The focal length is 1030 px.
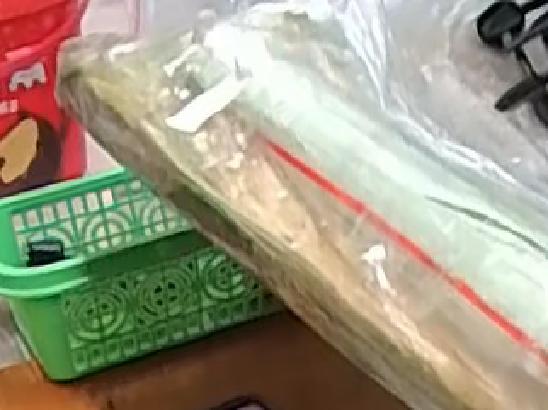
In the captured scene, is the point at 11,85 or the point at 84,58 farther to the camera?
the point at 11,85

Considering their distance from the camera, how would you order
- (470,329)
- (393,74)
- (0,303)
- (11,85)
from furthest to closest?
(11,85), (0,303), (393,74), (470,329)

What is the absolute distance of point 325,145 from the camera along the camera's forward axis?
0.271 metres

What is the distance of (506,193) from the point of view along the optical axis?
8.97 inches

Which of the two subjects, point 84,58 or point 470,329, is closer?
point 470,329

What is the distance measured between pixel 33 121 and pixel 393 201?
333 millimetres

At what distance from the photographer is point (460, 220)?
22.4 centimetres

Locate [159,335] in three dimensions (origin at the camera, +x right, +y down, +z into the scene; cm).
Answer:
(-4.8, 5.5, 43.1)

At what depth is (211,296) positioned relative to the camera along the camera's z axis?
43.1 centimetres

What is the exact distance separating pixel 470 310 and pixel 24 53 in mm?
365

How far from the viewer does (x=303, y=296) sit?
0.241 meters

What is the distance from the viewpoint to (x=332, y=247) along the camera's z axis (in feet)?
0.804

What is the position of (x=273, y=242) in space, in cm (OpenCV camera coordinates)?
(0.0, 0.9, 25.4)

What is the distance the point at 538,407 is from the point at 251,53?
0.171m

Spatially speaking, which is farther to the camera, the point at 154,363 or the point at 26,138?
the point at 26,138

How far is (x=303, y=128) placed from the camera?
281 mm

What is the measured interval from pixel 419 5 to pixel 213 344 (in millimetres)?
189

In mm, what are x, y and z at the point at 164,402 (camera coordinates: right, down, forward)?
(-46, 82, 425)

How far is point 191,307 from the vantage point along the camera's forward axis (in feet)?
1.410

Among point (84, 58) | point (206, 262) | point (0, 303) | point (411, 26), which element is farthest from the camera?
point (0, 303)

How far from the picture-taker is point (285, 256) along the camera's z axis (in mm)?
251

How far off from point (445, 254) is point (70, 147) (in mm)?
364
